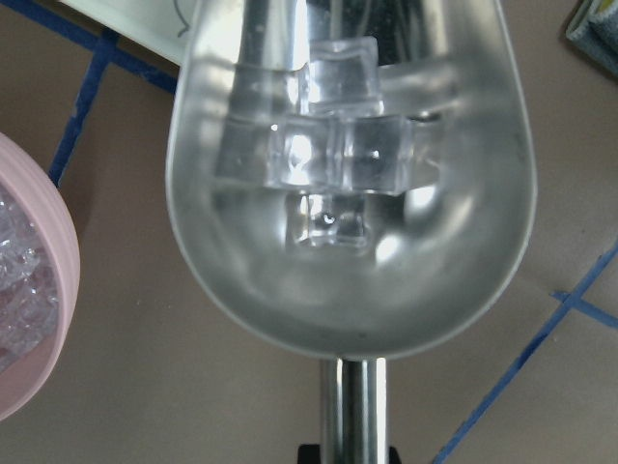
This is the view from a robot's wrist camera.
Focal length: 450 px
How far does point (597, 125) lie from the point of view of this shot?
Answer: It's about 316 mm away.
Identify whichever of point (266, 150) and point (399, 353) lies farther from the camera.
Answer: Point (266, 150), by depth.
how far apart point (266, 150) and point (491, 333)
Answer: Straight line: 304 mm.
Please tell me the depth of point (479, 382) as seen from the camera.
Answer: Roughly 390 mm from the viewpoint.
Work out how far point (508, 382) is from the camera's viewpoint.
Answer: I'd estimate 393 mm.
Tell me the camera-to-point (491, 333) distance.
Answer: Its depth is about 372 mm.
